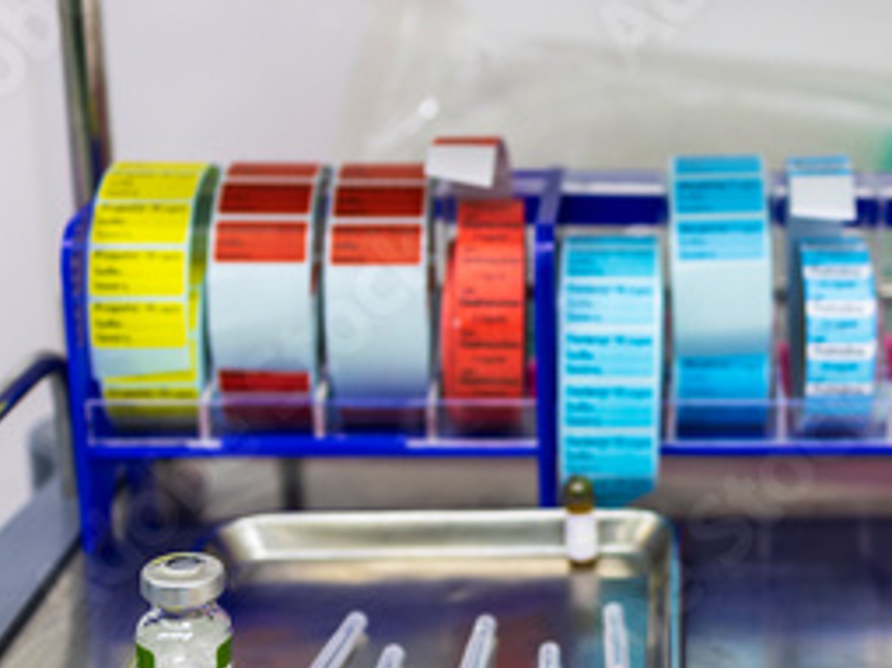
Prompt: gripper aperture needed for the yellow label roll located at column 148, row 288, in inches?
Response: I'd estimate 1.5 inches.

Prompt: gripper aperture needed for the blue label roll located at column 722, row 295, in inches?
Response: I'd estimate 1.3 inches.

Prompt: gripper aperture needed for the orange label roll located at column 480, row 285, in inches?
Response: I'd estimate 1.1 inches.

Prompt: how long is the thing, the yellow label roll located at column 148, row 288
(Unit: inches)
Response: Maybe 3.5 inches.

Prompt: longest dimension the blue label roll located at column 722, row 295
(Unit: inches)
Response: I'd put the blue label roll located at column 722, row 295 at 3.6 inches.

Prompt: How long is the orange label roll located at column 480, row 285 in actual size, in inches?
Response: That's around 3.8 inches.

